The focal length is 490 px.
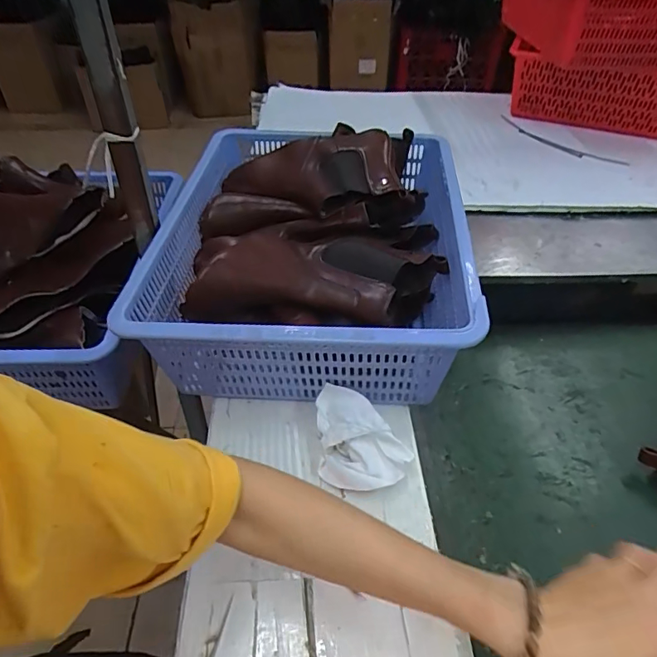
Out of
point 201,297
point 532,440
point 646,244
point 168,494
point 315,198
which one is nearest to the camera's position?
point 168,494

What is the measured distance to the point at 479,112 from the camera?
1165 millimetres

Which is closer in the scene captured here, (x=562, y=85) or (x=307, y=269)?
(x=307, y=269)

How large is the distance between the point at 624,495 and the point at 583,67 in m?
0.890

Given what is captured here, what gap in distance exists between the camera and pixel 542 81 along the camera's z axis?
1.120 m

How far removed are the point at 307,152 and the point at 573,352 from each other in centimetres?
48.2

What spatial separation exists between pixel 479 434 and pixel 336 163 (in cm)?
40.9

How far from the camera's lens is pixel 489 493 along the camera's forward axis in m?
0.545

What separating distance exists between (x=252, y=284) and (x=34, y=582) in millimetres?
350

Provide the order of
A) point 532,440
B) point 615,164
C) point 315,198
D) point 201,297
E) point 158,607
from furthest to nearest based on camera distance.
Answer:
point 615,164 > point 158,607 > point 315,198 > point 532,440 > point 201,297

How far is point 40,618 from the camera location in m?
0.264

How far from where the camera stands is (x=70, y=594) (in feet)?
0.956

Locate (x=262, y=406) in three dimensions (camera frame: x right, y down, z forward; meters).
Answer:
(-0.079, 0.094, 0.589)

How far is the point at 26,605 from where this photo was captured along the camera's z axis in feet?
0.803

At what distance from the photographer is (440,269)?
566 mm

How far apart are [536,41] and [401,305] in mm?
895

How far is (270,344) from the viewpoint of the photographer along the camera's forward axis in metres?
0.493

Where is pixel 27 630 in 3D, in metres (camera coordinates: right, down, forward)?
(-0.159, 0.159, 0.259)

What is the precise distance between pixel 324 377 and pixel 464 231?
266 millimetres

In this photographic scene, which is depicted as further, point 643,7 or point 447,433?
point 643,7

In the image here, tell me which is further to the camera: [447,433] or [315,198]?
[315,198]

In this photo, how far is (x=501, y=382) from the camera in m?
0.662

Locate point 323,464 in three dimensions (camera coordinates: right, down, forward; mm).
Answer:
(-5, 146, 523)
